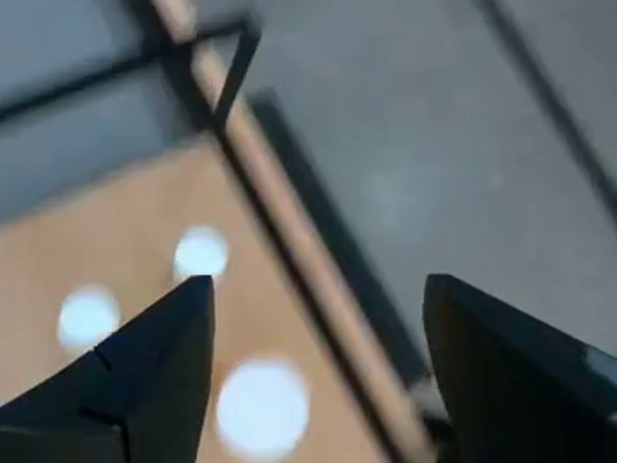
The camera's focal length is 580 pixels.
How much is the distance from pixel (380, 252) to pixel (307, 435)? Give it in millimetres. Straight line: 1004 millimetres.
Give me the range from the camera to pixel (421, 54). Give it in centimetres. 147.8 centimetres or so.
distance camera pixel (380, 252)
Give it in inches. It's 52.4 inches away.
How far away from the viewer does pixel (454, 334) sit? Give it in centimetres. That's 9.4 centimetres.
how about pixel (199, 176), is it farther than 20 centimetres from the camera yes
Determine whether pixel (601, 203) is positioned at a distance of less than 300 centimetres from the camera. yes
